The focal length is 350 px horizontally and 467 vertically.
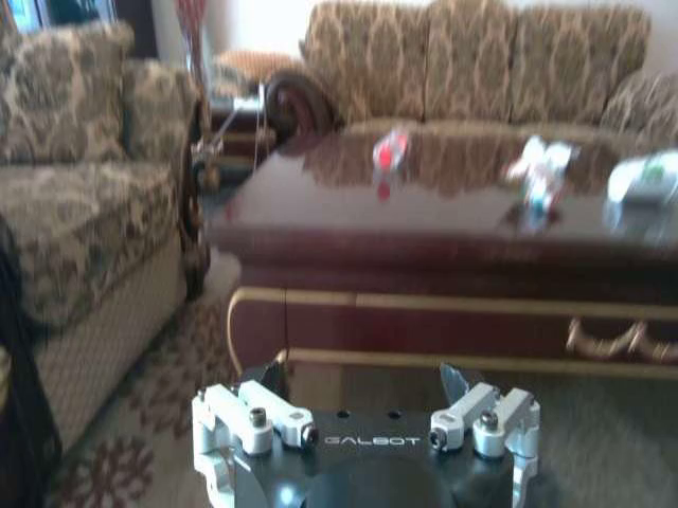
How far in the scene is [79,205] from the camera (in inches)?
32.77

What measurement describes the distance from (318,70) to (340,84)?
0.129m

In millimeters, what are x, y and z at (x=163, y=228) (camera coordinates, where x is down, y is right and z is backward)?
(-70, -587, -1125)

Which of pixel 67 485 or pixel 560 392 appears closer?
pixel 67 485

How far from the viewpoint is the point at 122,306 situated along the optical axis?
3.344 ft

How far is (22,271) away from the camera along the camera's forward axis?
70.0 centimetres

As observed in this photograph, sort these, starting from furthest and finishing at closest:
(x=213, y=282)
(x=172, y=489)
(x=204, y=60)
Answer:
(x=204, y=60) → (x=213, y=282) → (x=172, y=489)

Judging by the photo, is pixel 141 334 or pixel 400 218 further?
pixel 141 334

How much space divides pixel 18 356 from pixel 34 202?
0.281 metres

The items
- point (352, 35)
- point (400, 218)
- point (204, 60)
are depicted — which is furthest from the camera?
point (204, 60)

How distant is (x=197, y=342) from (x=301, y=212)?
0.858m

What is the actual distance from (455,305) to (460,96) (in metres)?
1.880

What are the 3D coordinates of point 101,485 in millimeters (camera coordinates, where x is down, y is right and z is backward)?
(424, -594, -840)

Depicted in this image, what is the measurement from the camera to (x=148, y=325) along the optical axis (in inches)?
45.93

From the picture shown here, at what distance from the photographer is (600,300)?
1.928 feet

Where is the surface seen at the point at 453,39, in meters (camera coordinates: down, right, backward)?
(-1.033, 0.708, -2.172)

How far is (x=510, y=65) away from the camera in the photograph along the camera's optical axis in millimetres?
2177

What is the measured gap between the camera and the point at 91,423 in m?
0.977

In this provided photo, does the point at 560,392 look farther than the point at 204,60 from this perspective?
No

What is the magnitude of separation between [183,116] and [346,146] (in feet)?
2.079

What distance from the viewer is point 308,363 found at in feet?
2.205

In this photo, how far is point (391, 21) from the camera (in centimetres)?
217.2

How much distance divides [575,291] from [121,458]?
1.091 m
